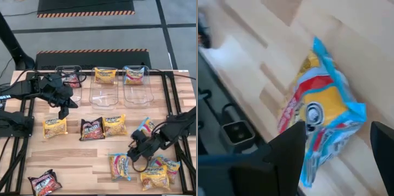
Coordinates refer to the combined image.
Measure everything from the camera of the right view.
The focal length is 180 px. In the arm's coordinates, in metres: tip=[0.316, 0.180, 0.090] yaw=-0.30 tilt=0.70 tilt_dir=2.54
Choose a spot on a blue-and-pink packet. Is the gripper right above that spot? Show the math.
Blue-and-pink packet: pixel (320, 109)
Spot straight below the gripper: (360, 120)
Error right in the image ≈ -0.034 m
Error up in the image ≈ 0.003 m
Image right, in the arm's axes = (cos(yaw), sin(yaw)) = (cos(-0.30), sin(-0.30)) = (0.955, -0.296)
Image up, in the arm's axes = (-sin(yaw), cos(yaw)) = (0.296, 0.955)
Move = error right * image right + error up * image up = -0.034 * (0.955, -0.296) + 0.003 * (0.296, 0.955) = (-0.032, 0.013) m
New position = tip + move = (0.316, 0.180) + (-0.032, 0.013) = (0.284, 0.193) m
Distance to move = sqrt((-0.032)^2 + 0.013^2) = 0.035 m
Lined up (within 0.02 m)? 0.035 >= 0.02, so no
